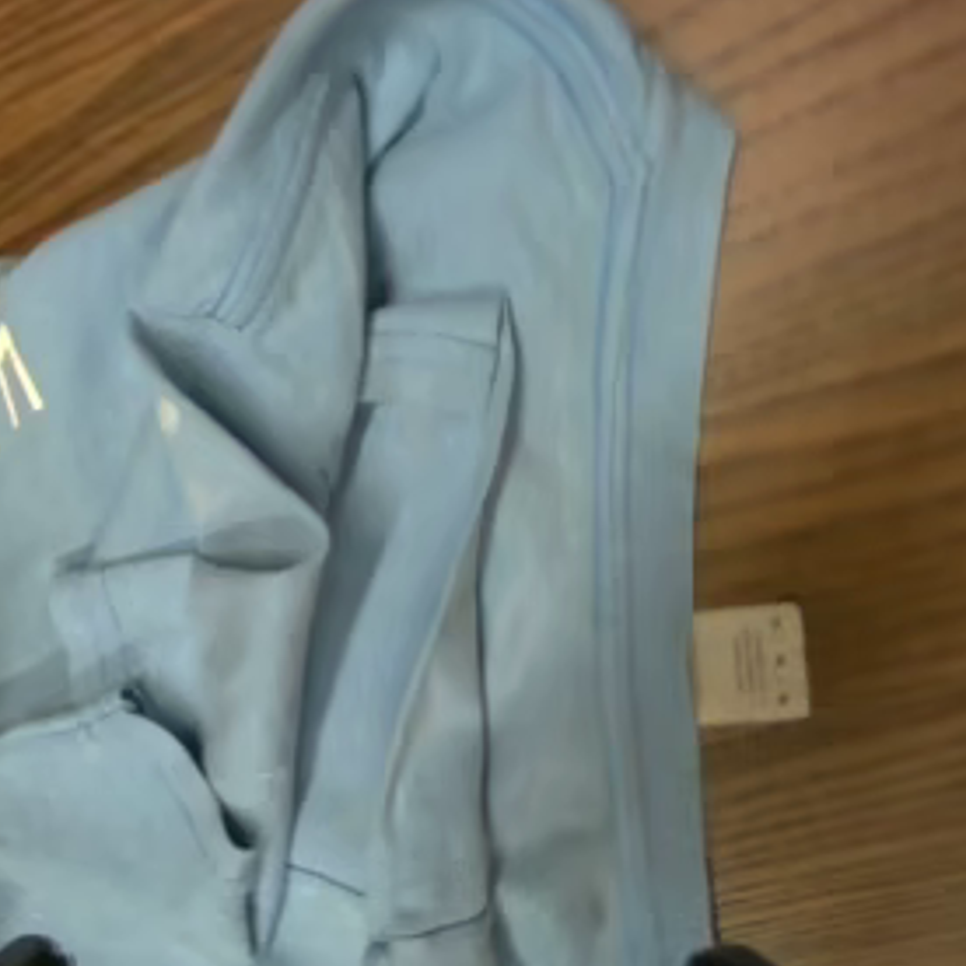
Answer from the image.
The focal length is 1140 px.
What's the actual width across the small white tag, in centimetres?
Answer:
2
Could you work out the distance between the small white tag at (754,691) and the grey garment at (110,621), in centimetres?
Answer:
15
